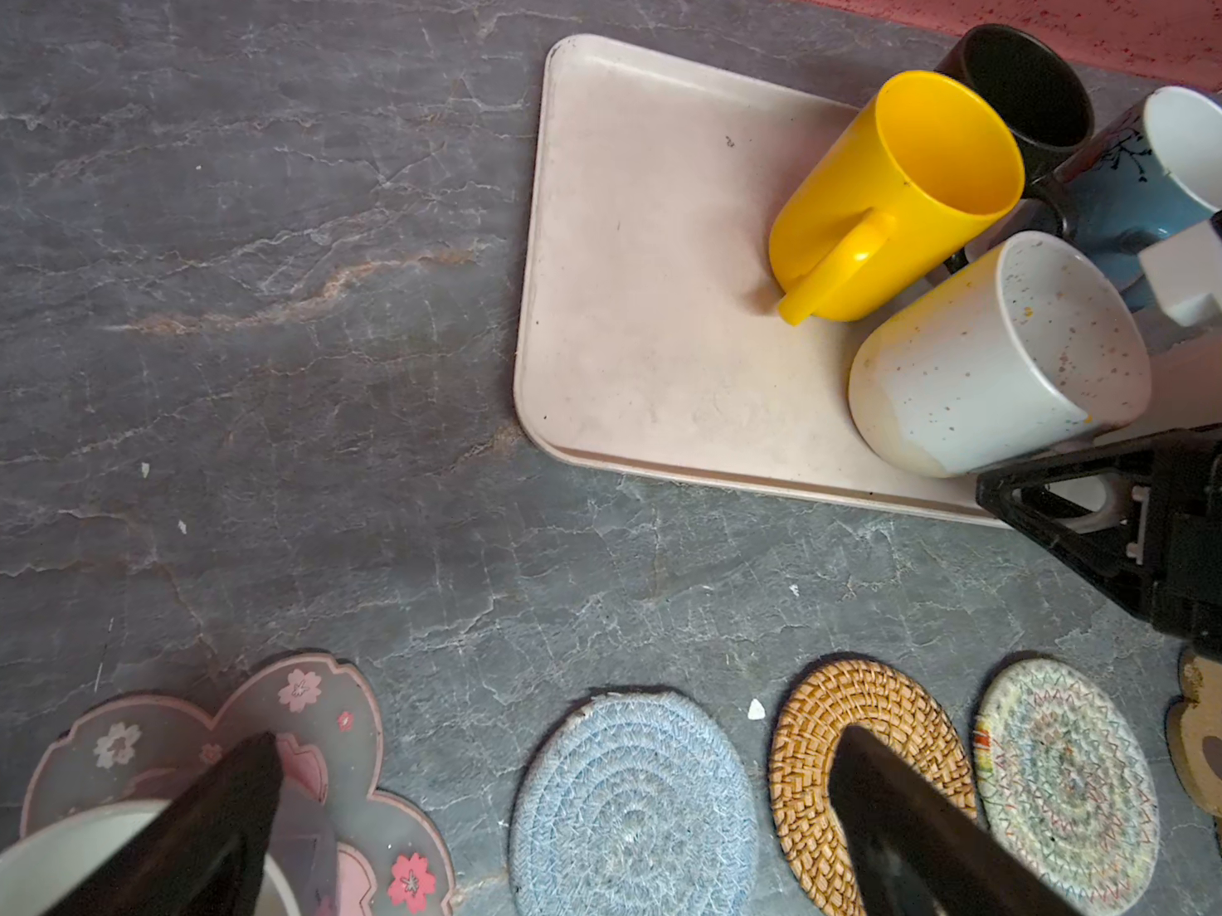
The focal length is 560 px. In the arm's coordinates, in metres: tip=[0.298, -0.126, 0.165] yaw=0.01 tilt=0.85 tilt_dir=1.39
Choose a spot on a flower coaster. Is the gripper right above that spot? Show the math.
Flower coaster: at (354, 838)
Spot straight below the gripper: (472, 709)
Error right in the picture ~ -0.043 m
Error up in the picture ~ -0.042 m
Picture right, in the arm's axes = (cos(yaw), sin(yaw)) = (cos(0.01), sin(0.01)) = (1.000, 0.010)
Picture up, in the arm's axes = (-sin(yaw), cos(yaw)) = (-0.010, 1.000)
Move = error right * picture right + error up * picture up = -0.043 * (1.000, 0.010) + (-0.042) * (-0.010, 1.000) = (-0.043, -0.042) m
Target = tip + move = (0.298, -0.126) + (-0.043, -0.042) = (0.255, -0.168) m
Length of the move = sqrt((-0.043)**2 + (-0.042)**2) = 0.060 m
Lined up (within 0.02 m)? 0.060 >= 0.02, so no
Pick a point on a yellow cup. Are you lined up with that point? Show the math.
Yellow cup: at (863, 254)
Spot straight below the gripper: (472, 709)
Error right in the picture ~ 0.159 m
Error up in the picture ~ 0.177 m
Picture right, in the arm's axes = (cos(yaw), sin(yaw)) = (cos(0.01), sin(0.01)) = (1.000, 0.010)
Picture up, in the arm's axes = (-sin(yaw), cos(yaw)) = (-0.010, 1.000)
Move = error right * picture right + error up * picture up = 0.159 * (1.000, 0.010) + 0.177 * (-0.010, 1.000) = (0.157, 0.179) m
Target = tip + move = (0.298, -0.126) + (0.157, 0.179) = (0.455, 0.053) m
Length of the move = sqrt(0.157**2 + 0.179**2) = 0.238 m
Lined up (within 0.02 m)? 0.238 >= 0.02, so no
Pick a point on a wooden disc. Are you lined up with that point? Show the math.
Wooden disc: at (863, 693)
Spot straight below the gripper: (472, 709)
Error right in the picture ~ 0.187 m
Error up in the picture ~ 0.004 m
Picture right, in the arm's axes = (cos(yaw), sin(yaw)) = (cos(0.01), sin(0.01)) = (1.000, 0.010)
Picture up, in the arm's axes = (-sin(yaw), cos(yaw)) = (-0.010, 1.000)
Move = error right * picture right + error up * picture up = 0.187 * (1.000, 0.010) + 0.004 * (-0.010, 1.000) = (0.187, 0.006) m
Target = tip + move = (0.298, -0.126) + (0.187, 0.006) = (0.485, -0.120) m
Length of the move = sqrt(0.187**2 + 0.006**2) = 0.187 m
Lined up (within 0.02 m)? 0.187 >= 0.02, so no
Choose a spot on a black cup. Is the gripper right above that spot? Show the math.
Black cup: at (995, 60)
Spot straight below the gripper: (472, 709)
Error right in the picture ~ 0.269 m
Error up in the picture ~ 0.312 m
Picture right, in the arm's axes = (cos(yaw), sin(yaw)) = (cos(0.01), sin(0.01)) = (1.000, 0.010)
Picture up, in the arm's axes = (-sin(yaw), cos(yaw)) = (-0.010, 1.000)
Move = error right * picture right + error up * picture up = 0.269 * (1.000, 0.010) + 0.312 * (-0.010, 1.000) = (0.266, 0.315) m
Target = tip + move = (0.298, -0.126) + (0.266, 0.315) = (0.564, 0.189) m
Length of the move = sqrt(0.266**2 + 0.315**2) = 0.412 m
Lined up (within 0.02 m)? 0.412 >= 0.02, so no
